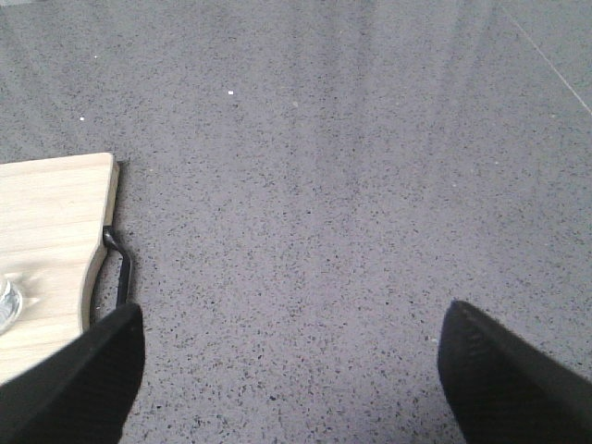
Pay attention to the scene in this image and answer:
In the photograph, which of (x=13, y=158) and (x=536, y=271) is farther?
(x=13, y=158)

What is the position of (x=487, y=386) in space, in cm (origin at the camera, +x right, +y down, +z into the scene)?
(3.9, 3.6, 9.4)

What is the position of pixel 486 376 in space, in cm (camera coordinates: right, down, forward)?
(3.9, 3.4, 9.5)

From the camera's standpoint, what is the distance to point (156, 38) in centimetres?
55.6

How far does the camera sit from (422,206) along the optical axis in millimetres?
388

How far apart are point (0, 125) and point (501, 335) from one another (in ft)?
1.705

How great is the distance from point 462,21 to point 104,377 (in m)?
0.588

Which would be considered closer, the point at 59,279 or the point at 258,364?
the point at 258,364

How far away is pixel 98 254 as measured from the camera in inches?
13.86

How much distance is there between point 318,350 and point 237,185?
0.548 feet

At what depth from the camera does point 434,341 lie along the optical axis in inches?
12.42

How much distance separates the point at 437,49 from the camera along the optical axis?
52.5 centimetres

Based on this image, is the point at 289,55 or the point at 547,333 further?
the point at 289,55

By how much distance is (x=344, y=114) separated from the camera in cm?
46.2

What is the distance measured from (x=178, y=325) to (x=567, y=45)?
0.517 m

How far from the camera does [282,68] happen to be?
51.2 centimetres

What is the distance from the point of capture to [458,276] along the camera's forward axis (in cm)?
34.6

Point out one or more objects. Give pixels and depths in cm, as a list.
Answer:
- black handle (125, 268): 34.4 cm
